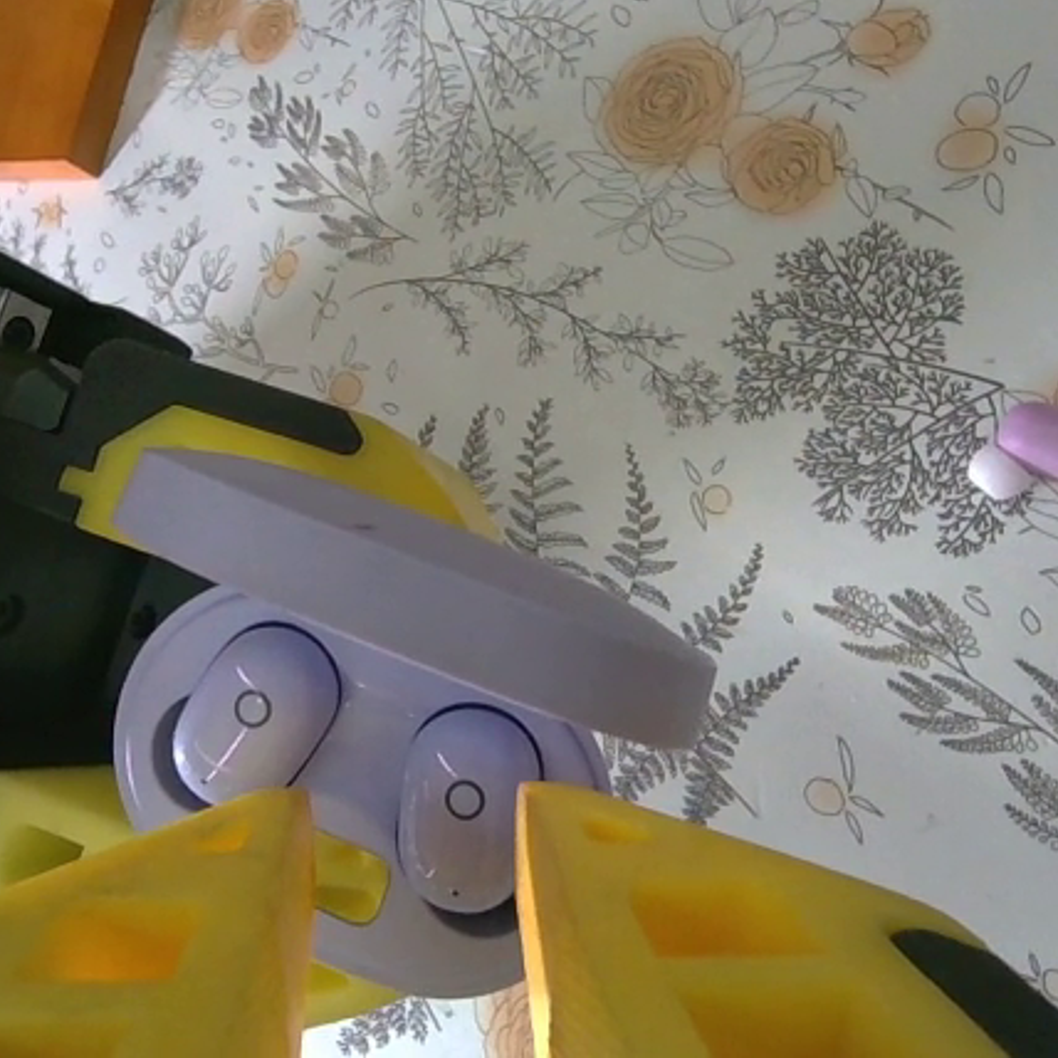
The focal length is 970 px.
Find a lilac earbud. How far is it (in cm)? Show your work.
Location: (1041, 441)
Edge pixels: (1032, 404), (1049, 477)
Size in pixels = √((1049 - 1032)² + (477 - 404)²) = 75 px
Physical size ≈ 1.5 cm
Distance from the camera = focal length × physical size / size in pixels = 970 × 1.5 / 75 = 19.4 cm
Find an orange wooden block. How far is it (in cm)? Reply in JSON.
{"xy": [45, 45], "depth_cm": 42.7}
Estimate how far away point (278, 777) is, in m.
0.105
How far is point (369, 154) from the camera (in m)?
0.333
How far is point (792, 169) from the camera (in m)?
0.252
